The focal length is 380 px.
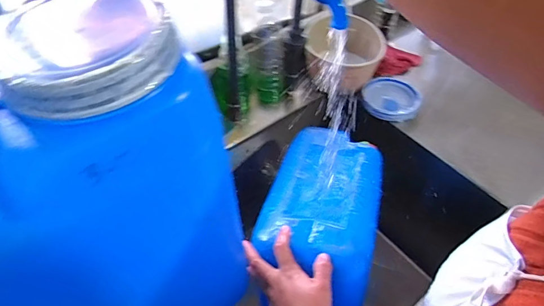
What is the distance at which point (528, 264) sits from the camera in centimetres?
25.3

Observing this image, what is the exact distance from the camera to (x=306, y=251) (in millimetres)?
521

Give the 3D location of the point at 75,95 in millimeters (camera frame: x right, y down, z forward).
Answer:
(-114, -33, 221)

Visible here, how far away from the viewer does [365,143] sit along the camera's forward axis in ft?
2.308

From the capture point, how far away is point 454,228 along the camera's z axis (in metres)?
0.925

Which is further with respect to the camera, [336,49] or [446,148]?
[446,148]

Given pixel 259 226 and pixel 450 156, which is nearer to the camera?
pixel 259 226

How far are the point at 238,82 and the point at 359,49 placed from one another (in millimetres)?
328

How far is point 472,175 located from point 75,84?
70.9cm

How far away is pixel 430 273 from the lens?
949 millimetres

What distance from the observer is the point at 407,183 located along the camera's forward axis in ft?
3.108

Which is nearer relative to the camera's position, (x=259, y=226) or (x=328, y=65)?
(x=328, y=65)

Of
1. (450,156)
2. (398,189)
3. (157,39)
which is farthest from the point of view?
(398,189)

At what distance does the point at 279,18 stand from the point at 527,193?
23.20 inches

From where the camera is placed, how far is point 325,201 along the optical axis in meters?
0.586

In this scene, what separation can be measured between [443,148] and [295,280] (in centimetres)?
45.1

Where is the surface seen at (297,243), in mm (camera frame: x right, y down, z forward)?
(35, 125, 530)

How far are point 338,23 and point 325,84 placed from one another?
0.284 ft

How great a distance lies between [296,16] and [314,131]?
0.270 m

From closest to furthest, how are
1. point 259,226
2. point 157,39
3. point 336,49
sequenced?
point 157,39 → point 336,49 → point 259,226

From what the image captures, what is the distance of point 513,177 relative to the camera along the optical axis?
2.319ft

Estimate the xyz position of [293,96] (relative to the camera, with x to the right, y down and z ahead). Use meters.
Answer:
(0.049, -0.128, 0.865)

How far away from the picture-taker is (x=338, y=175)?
62.4 cm
